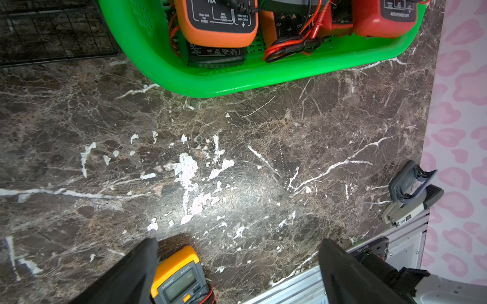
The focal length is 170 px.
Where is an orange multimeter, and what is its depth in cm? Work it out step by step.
Location: (213, 26)
Edges: (179, 23), (257, 23)
Apparent size = 257 - 179 = 78 px
Actual size ≈ 7.3 cm
Depth = focal length · actual size / apparent size = 170 · 7.3 / 78 = 15.9 cm
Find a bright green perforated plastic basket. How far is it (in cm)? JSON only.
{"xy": [136, 18], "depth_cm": 13.3}
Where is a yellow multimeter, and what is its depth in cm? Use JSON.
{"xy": [180, 285], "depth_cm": 23.7}
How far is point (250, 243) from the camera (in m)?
0.31
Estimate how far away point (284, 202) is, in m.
0.33
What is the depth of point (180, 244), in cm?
26.5
